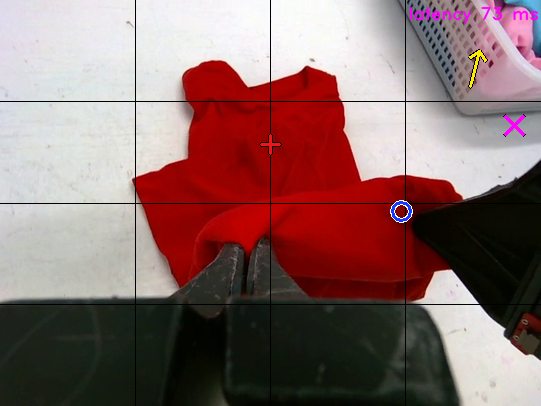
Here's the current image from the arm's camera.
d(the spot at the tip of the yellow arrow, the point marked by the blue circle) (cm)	28
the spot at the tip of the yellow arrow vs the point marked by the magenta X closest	spot at the tip of the yellow arrow
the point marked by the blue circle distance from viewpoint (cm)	21
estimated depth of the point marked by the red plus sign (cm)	32
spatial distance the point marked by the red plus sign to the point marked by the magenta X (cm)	36
